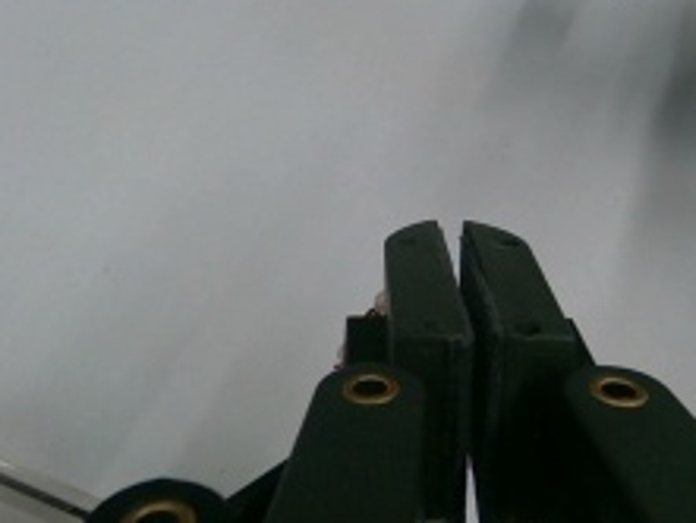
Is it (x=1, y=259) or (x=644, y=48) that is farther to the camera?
(x=644, y=48)

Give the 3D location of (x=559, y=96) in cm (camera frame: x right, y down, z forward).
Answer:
(8.8, -6.9, 27.8)

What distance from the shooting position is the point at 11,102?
0.867ft

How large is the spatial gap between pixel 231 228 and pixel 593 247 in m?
0.126

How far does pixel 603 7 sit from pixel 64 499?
296 millimetres

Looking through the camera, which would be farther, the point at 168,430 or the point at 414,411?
the point at 168,430

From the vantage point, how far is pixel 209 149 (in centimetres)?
25.5

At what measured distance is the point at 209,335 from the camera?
212mm

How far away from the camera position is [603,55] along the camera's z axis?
0.294 m

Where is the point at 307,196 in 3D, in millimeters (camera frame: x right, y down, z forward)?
(-14, -23, 244)

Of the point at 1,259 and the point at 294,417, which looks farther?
the point at 1,259

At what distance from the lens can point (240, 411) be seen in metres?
0.200

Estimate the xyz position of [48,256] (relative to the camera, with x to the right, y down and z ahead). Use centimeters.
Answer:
(-9.6, -0.2, 22.6)

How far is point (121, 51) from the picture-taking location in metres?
0.282

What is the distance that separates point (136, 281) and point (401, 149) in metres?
0.106

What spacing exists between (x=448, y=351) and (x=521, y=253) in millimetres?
24

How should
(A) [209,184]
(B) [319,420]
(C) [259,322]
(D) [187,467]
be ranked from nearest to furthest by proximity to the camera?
(B) [319,420] < (D) [187,467] < (C) [259,322] < (A) [209,184]

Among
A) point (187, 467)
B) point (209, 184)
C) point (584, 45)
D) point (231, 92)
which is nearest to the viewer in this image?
point (187, 467)

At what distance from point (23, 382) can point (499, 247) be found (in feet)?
0.524

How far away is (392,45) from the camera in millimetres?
291

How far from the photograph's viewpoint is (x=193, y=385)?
0.203 metres

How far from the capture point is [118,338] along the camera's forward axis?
0.211m

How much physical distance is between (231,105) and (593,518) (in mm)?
229
